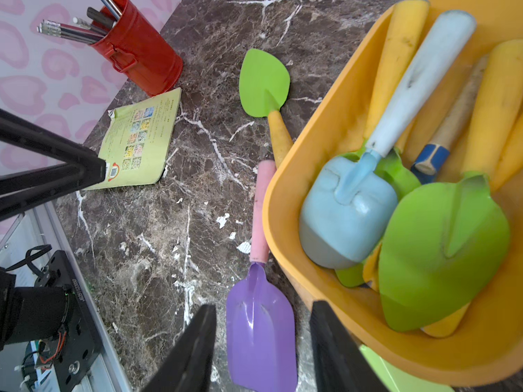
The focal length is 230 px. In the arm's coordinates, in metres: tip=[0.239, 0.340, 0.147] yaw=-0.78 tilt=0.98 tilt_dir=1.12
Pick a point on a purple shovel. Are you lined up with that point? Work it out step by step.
Purple shovel: pixel (259, 311)
Where the gripper would land if it went straight down: (326, 311)
Error right in the image ≈ -0.054 m
Error up in the image ≈ -0.001 m
Image right, in the arm's axes = (cos(yaw), sin(yaw)) = (cos(-0.78), sin(-0.78)) = (0.711, -0.703)
Image up, in the arm's axes = (-sin(yaw), cos(yaw)) = (0.703, 0.711)
Move = error right × image right + error up × image up = -0.054 × (0.711, -0.703) + (-0.001) × (0.703, 0.711) = (-0.039, 0.037) m
New position = tip + move = (0.239, 0.340) + (-0.039, 0.037) = (0.200, 0.377) m
Length of the move = √((-0.039)² + 0.037²) = 0.054 m
Lined up (within 0.02 m)? 0.054 ≥ 0.02, so no
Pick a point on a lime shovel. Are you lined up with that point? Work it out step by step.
Lime shovel: pixel (264, 80)
Where the gripper would land if it went straight down: (326, 311)
Error right in the image ≈ -0.047 m
Error up in the image ≈ 0.258 m
Image right, in the arm's axes = (cos(yaw), sin(yaw)) = (cos(-0.78), sin(-0.78)) = (0.711, -0.703)
Image up, in the arm's axes = (-sin(yaw), cos(yaw)) = (0.703, 0.711)
Move = error right × image right + error up × image up = -0.047 × (0.711, -0.703) + 0.258 × (0.703, 0.711) = (0.148, 0.216) m
New position = tip + move = (0.239, 0.340) + (0.148, 0.216) = (0.387, 0.556) m
Length of the move = √(0.148² + 0.216²) = 0.262 m
Lined up (within 0.02 m)? 0.262 ≥ 0.02, so no
